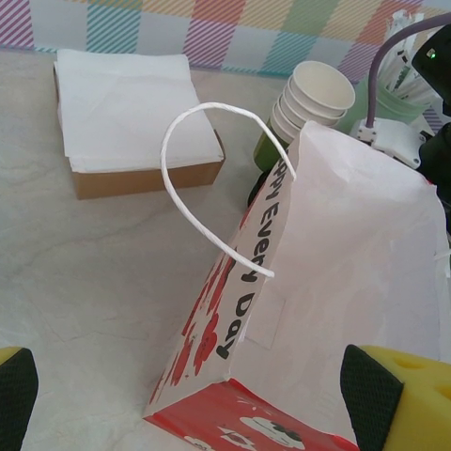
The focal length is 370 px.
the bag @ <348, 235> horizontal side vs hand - right
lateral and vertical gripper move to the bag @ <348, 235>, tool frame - 6.0 inches to the right and 3.4 inches down
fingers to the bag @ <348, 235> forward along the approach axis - 9.3 inches
